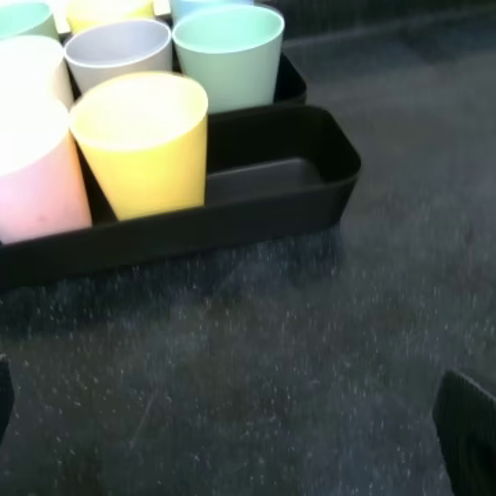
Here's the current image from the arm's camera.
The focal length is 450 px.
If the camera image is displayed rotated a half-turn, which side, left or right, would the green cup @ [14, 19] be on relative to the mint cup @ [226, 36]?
right

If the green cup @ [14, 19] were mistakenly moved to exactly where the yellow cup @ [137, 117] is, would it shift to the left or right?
right

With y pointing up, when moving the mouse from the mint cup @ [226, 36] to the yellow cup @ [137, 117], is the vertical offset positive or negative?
negative

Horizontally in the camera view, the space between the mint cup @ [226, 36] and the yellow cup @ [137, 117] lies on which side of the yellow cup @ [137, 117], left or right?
right

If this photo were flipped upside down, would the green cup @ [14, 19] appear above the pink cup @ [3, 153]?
no

